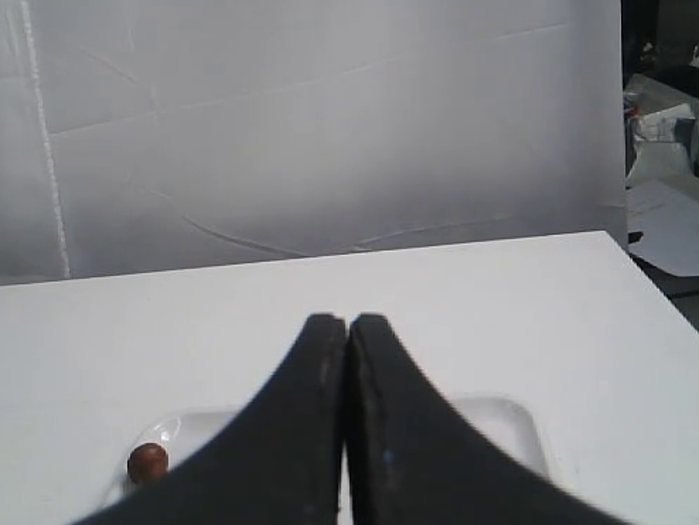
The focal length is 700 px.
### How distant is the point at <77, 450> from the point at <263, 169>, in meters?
About 0.400 m.

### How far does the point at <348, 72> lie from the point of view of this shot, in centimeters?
About 75.2 cm.

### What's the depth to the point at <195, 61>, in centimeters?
Depth: 74.6 cm.

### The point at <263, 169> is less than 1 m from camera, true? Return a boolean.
true

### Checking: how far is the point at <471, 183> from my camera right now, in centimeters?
Approximately 80.2 cm.

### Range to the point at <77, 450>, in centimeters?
Its depth is about 48.4 cm.

